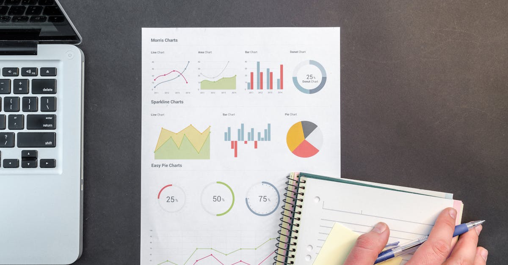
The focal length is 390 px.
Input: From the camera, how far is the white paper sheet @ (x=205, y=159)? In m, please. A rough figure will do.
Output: 0.41
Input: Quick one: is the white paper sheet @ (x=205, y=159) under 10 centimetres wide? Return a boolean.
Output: False
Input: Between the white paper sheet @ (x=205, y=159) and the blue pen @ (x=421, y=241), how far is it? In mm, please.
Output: 231
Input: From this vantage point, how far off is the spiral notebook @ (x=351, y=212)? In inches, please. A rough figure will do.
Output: 16
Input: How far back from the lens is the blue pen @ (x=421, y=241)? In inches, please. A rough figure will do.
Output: 15
